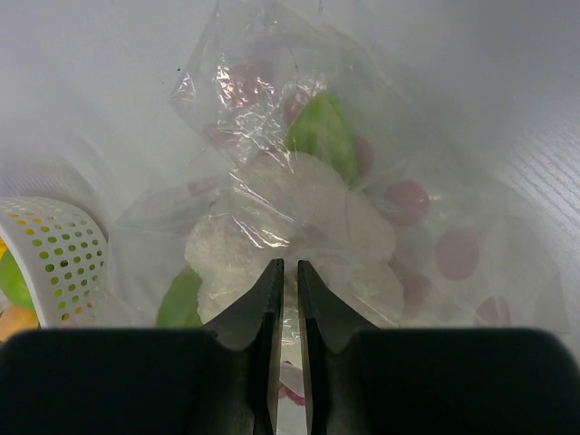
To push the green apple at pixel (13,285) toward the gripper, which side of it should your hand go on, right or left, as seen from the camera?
left
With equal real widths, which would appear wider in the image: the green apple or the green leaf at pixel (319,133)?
the green leaf
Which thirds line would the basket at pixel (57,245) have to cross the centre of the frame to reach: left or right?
right
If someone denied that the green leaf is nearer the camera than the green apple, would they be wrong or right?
wrong
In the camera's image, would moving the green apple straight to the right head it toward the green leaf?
yes
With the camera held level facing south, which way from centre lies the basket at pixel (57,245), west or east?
east
